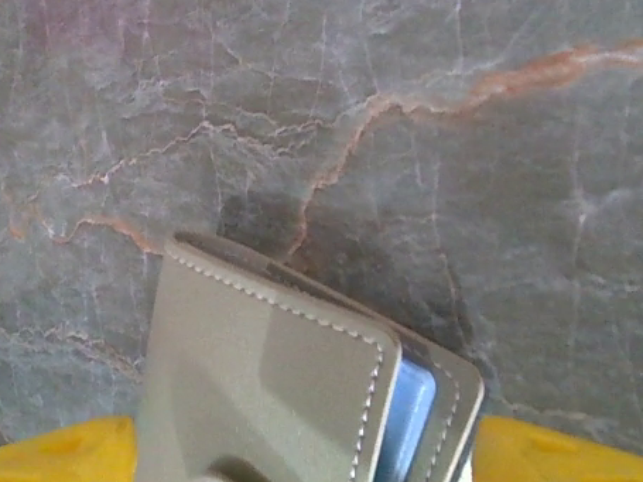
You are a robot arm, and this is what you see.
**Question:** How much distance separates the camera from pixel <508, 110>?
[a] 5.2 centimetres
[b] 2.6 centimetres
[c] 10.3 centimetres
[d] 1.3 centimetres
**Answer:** c

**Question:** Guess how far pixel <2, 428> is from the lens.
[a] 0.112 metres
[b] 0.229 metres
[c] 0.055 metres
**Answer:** b

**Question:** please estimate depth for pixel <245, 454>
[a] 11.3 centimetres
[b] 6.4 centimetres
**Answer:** a

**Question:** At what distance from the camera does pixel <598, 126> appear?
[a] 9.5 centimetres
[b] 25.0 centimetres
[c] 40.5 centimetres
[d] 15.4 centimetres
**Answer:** a

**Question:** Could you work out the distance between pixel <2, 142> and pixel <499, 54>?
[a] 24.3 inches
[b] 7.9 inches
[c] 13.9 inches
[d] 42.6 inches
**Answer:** b

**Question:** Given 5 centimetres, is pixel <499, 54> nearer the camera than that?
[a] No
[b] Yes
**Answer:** a

